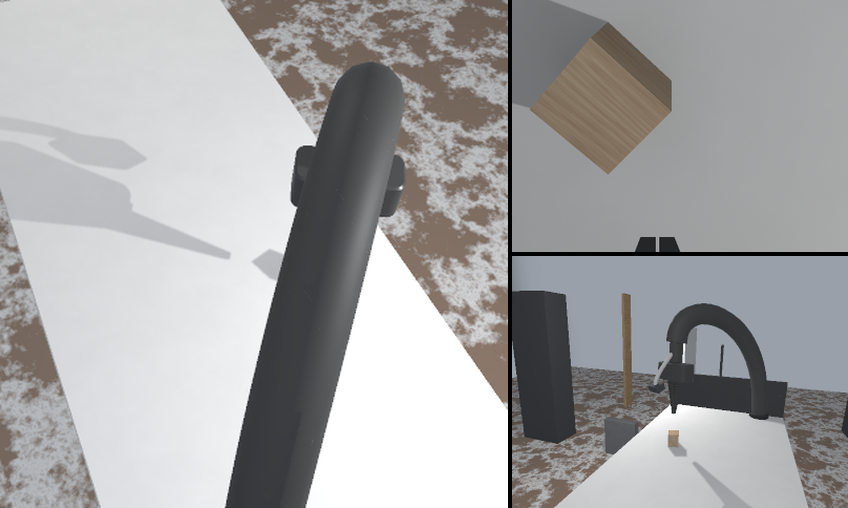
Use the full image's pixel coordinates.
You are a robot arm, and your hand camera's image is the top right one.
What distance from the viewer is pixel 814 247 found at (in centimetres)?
24.0

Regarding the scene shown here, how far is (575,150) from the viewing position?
0.218 m

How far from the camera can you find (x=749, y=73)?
0.206 m

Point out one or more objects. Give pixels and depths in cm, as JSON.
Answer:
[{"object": "block", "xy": [606, 99], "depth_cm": 16.1}]

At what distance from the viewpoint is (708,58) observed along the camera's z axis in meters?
0.203

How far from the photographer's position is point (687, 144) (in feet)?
0.715

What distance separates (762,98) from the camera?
0.690 ft

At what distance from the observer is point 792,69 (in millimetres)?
206
